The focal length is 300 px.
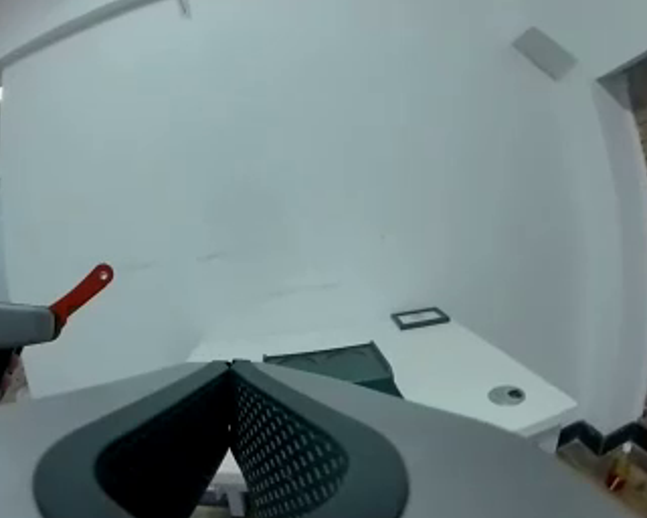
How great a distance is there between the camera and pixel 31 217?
85.8cm

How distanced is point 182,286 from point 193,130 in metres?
0.532

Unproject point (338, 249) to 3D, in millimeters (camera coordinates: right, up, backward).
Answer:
(48, 28, -977)

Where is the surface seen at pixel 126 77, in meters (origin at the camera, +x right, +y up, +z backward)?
(-0.696, 0.666, -0.840)

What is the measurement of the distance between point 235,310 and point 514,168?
1.049 m

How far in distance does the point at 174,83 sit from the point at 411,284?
104.7 centimetres

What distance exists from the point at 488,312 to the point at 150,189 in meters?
1.216

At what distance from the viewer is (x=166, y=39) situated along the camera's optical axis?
0.840 metres

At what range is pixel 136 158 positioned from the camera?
0.881 m

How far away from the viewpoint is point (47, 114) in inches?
32.15

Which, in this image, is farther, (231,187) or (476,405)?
(231,187)

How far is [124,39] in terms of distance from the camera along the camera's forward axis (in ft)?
2.687

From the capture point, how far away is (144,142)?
0.877 meters

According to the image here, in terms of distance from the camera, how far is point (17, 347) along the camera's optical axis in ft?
0.429

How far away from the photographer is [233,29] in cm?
86.3

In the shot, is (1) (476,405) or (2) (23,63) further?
(2) (23,63)

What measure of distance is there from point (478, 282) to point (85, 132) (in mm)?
1496

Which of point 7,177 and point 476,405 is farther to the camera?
point 7,177

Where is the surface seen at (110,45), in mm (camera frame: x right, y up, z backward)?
(-789, 833, -815)

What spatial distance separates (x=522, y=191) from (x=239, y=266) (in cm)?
98.7

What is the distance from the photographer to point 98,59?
0.816 m
